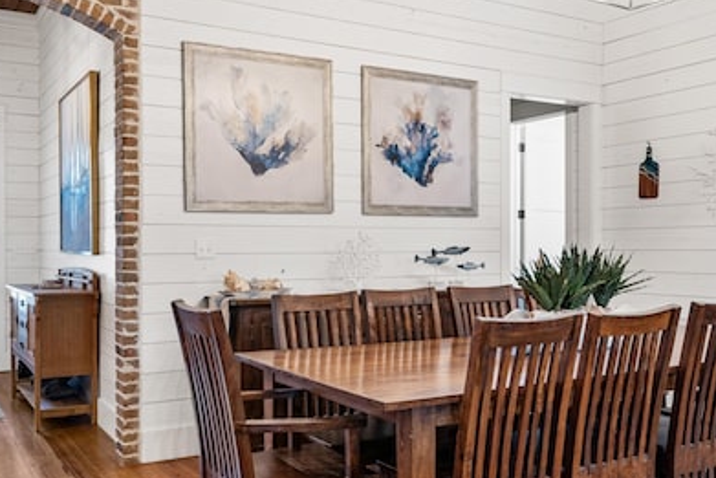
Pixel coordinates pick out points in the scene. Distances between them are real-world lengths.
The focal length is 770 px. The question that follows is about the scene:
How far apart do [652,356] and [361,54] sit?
3060mm

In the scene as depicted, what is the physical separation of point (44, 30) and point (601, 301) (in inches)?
231

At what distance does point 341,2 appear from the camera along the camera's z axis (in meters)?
5.02

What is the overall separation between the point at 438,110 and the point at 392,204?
77 cm

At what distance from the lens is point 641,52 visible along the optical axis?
5983 mm

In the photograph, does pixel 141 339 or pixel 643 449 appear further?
pixel 141 339

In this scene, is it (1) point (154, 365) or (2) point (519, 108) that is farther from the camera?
(2) point (519, 108)

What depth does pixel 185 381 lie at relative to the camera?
447 cm

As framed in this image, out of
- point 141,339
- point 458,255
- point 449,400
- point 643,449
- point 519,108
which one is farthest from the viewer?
point 519,108

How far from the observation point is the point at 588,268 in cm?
336

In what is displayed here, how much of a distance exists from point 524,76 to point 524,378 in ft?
12.8

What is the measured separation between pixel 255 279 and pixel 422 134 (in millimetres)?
1609

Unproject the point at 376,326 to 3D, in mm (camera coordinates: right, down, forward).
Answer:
(89, 427, 3725)

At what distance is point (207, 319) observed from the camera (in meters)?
2.33

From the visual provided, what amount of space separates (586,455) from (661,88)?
3.96 metres

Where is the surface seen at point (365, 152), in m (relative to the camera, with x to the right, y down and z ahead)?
(0.05, -0.58, 5.14)

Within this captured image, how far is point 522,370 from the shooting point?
242 cm

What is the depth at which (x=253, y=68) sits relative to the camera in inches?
185

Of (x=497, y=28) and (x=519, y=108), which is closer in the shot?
(x=497, y=28)

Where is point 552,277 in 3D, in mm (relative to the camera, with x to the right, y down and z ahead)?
(842, 167, 3330)

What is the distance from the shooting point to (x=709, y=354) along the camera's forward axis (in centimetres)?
291

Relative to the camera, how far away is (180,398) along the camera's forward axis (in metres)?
4.46

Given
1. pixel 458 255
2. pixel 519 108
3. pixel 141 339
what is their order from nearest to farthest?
pixel 141 339 → pixel 458 255 → pixel 519 108
